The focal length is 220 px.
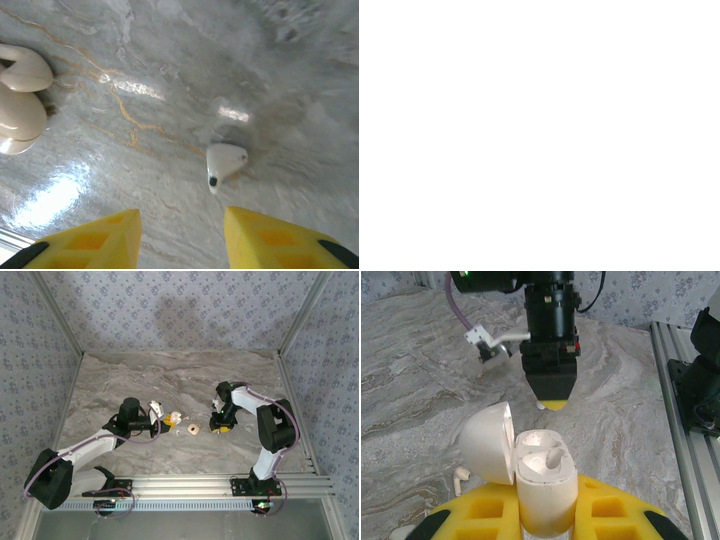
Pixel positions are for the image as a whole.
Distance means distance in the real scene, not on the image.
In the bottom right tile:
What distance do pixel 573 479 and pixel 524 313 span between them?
0.589 metres

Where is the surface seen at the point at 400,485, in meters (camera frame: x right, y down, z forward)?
(-0.160, 0.089, 0.243)

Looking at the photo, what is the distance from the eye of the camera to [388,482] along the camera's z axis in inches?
9.59

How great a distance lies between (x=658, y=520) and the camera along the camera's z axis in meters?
0.057

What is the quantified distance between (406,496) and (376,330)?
39.9cm

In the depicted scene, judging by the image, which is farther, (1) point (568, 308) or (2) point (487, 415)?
(1) point (568, 308)

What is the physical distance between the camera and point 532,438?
0.302 ft

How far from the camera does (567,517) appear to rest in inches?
2.64

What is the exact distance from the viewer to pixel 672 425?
1.164 feet

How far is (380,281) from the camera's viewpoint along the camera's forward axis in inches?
23.15

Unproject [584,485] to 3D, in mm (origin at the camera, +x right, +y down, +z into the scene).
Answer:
(14, 27, 76)

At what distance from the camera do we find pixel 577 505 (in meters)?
0.065

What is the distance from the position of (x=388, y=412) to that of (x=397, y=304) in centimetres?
39.2

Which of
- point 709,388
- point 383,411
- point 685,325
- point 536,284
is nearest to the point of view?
point 536,284

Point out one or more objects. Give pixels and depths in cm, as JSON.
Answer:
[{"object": "white plastic charging case", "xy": [546, 495], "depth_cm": 6.3}]

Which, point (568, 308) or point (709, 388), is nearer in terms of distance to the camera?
point (568, 308)

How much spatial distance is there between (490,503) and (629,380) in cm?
40.7

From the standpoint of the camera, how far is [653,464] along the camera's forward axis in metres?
0.294
